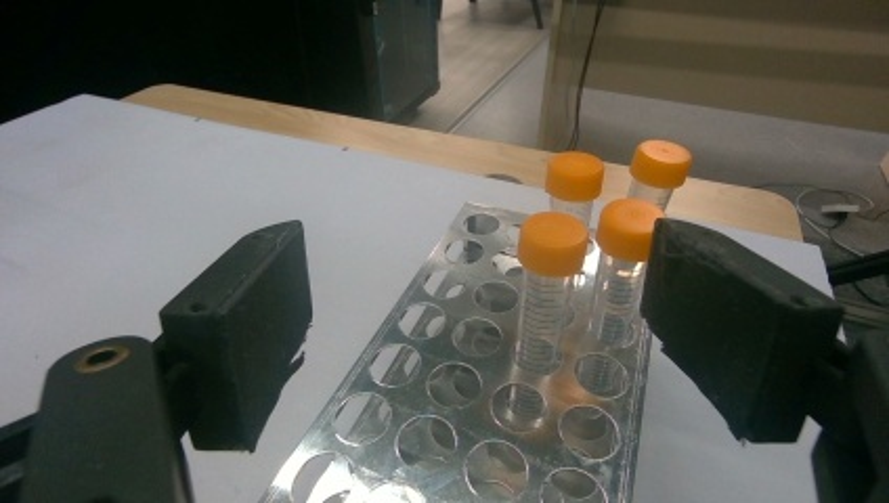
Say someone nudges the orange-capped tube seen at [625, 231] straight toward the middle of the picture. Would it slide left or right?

Left.

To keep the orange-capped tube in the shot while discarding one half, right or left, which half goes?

Left.

